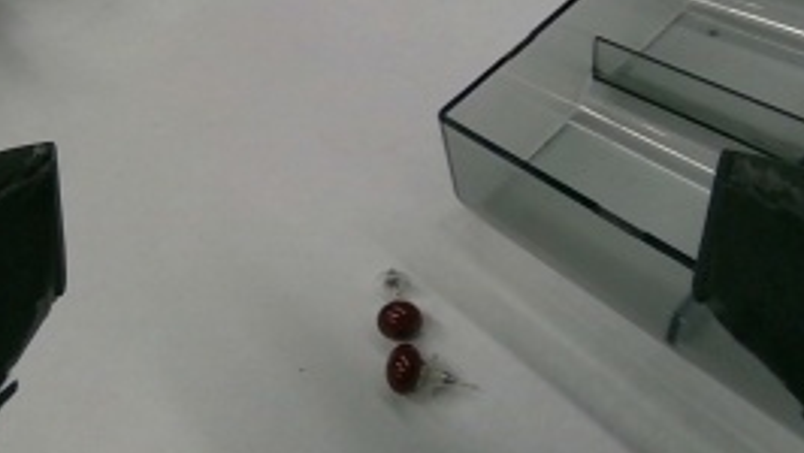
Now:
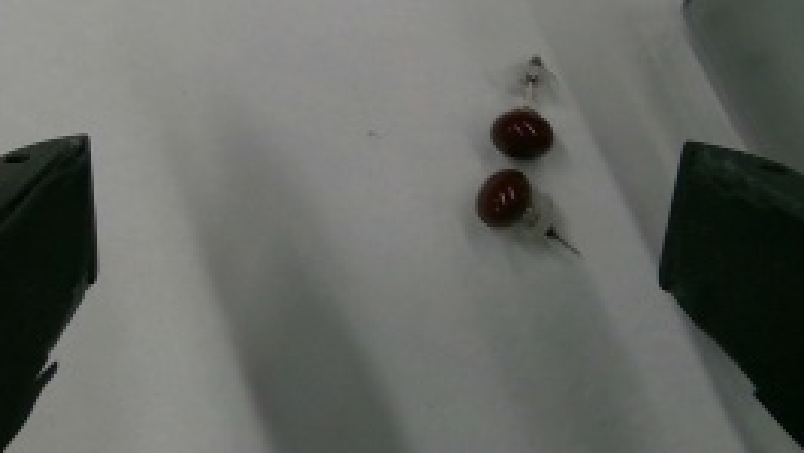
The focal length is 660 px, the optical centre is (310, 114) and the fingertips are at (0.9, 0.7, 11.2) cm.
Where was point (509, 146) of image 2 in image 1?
[394, 331]
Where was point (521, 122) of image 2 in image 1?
[392, 308]
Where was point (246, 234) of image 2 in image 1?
out of view
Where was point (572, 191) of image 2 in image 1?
[455, 346]
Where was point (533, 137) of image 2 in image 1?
[405, 316]
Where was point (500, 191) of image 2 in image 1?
[396, 362]
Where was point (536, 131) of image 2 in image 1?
[406, 311]
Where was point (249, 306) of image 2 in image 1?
out of view
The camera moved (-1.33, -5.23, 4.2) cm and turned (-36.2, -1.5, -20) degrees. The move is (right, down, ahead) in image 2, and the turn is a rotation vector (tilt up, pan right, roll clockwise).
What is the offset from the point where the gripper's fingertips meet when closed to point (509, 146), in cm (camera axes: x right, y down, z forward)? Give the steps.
Same point in image 1: (394, 331)
Lens distortion: small
With the camera's turn undone = (394, 331) rotated by (36.2, 1.5, 20) degrees = (406, -72)
Shift in y = -72 − 146 = -218 px
Pixels from centre = -72 − 114 = -186 px
Depth = (focal length × move down − pixels from centre × move ahead) / shift = (660 × (-5.23) − (-186) × 4.2) / (-218) = (-3451.8 − (-781.2)) / (-218) = -2670.6 / (-218) = 12.3 cm
Right of the camera = (x − centre x) × depth / focal length = (509 − 310) × 12.3 / 660 = 3.7 cm
Down from the camera = (y − centre y) × depth / focal length = (146 − 114) × 12.3 / 660 = 0.6 cm
From the fingertips = (right, down, depth) − fingertips = (3.7, 0.6, 12.3) − (0.9, 0.7, 11.2) = (2.8, -0.1, 1.1) cm
Between the fingers? maybe
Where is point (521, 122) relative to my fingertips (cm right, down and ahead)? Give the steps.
Same point in image 1: (392, 308)
Lens distortion: small
With the camera's turn undone = (392, 308) rotated by (36.2, 1.5, 20) degrees = (413, -94)
Shift in y = -94 − 122 = -216 px
Pixels from centre = -94 − 114 = -208 px
Depth = (focal length × move down − pixels from centre × move ahead) / shift = (660 × (-5.23) − (-208) × 4.2) / (-216) = (-3451.8 − (-873.6)) / (-216) = -2578.2 / (-216) = 11.9 cm
Right of the camera = (x − centre x) × depth / focal length = (521 − 310) × 11.9 / 660 = 3.8 cm
Down from the camera = (y − centre y) × depth / focal length = (122 − 114) × 11.9 / 660 = 0.1 cm
From the fingertips = (right, down, depth) − fingertips = (3.8, 0.1, 11.9) − (0.9, 0.7, 11.2) = (2.9, -0.6, 0.7) cm
Between the fingers? maybe
